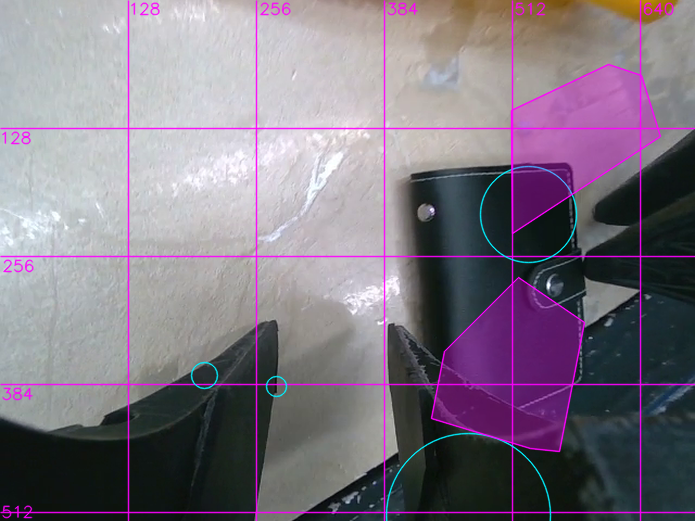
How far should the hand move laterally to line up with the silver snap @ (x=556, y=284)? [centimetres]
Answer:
right by 9.3
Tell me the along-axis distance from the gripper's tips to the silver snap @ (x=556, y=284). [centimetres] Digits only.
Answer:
3.0
